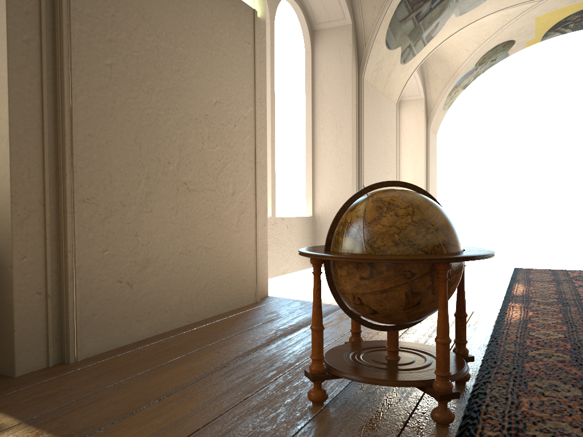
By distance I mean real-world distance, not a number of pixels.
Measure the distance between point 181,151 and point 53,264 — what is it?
1.90 metres

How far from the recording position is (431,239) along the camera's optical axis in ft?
9.84

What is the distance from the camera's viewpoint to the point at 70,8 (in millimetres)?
4116

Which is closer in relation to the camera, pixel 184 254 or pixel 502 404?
pixel 502 404

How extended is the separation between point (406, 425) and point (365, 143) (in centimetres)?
902

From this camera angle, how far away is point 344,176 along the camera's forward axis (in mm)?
10921

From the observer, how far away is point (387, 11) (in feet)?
34.5

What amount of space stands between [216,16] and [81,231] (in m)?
3.24

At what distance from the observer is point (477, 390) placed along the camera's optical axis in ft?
11.2

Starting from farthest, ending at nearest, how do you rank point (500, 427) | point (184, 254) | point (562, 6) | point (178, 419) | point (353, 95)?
point (562, 6) > point (353, 95) > point (184, 254) > point (178, 419) > point (500, 427)

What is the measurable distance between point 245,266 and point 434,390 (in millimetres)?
4052

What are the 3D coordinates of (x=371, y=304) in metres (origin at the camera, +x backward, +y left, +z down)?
(-3.11, -0.49, 0.47)

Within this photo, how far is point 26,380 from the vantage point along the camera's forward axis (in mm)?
3728

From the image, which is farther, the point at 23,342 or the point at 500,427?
the point at 23,342

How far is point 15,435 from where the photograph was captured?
2809mm

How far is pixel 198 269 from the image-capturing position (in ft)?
18.9

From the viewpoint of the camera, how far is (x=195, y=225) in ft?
18.7

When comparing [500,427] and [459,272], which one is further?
[459,272]

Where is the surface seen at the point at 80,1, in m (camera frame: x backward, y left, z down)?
(-4.23, 1.77, -1.90)

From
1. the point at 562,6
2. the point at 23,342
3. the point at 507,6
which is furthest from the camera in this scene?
the point at 562,6

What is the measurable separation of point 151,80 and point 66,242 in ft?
6.14

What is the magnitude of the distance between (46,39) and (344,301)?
313cm

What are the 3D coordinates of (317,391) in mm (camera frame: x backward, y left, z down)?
(-3215, -165, 1040)
